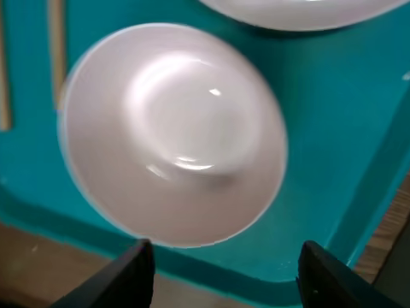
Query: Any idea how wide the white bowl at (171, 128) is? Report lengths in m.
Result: The white bowl at (171, 128): about 0.119 metres.
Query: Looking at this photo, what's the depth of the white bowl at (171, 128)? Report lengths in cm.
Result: I'd estimate 18.1 centimetres.
